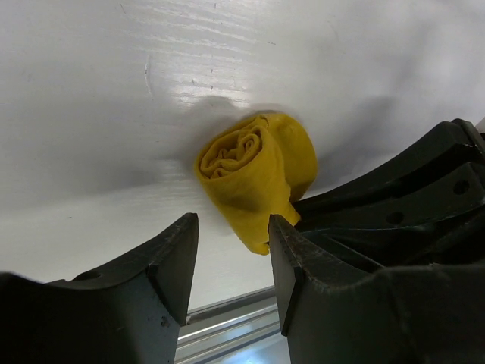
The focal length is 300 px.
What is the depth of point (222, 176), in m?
0.15
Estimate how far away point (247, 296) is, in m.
0.29
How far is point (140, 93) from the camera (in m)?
0.13
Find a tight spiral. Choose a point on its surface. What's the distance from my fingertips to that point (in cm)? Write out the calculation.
Where the fingertips would meet: at (233, 218), depth ≈ 14.9 cm
Tight spiral: at (254, 171), depth ≈ 15.0 cm
Ahead = object depth − fingertip depth = 15.0 − 14.9 = 0.1 cm
Right of the fingertips ≈ 1.1 cm
Down from the fingertips ≈ -2.4 cm
Distance = √(ahead² + right² + down²) = √(0.1² + 1.1² + (-2.4)²) = 2.6 cm
